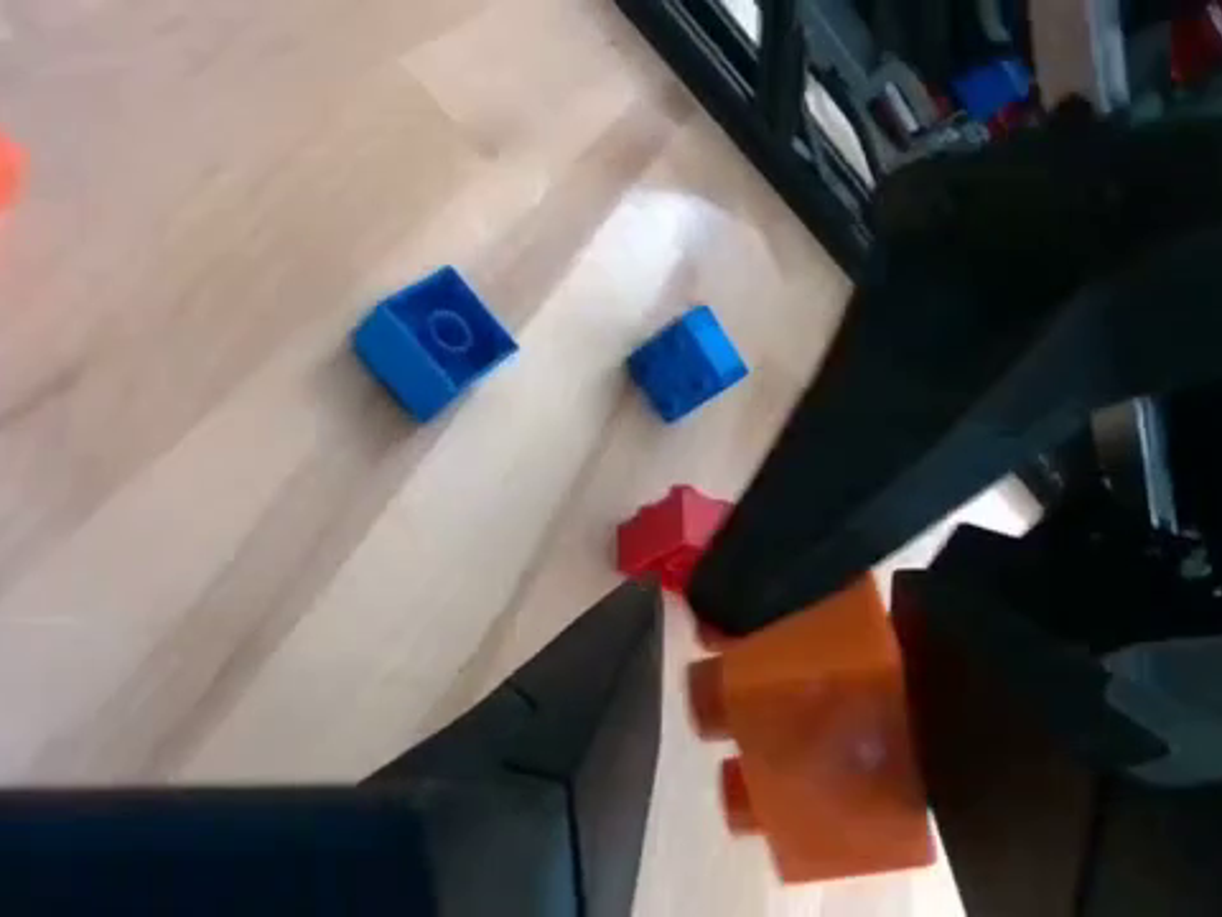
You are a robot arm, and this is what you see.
Quick one: is the blue block at column 431, row 340 under 3 inches wide? (yes/no)

yes

Work out how far the small orange block at column 798, row 696 is from the camera's viewpoint.

The depth is 3.4 inches.

how far away is the blue block at column 431, row 340 from the camera in this shot

It's 8.8 inches away.

i need the depth for the red block at column 663, row 538

Roughly 10.2 inches from the viewpoint.

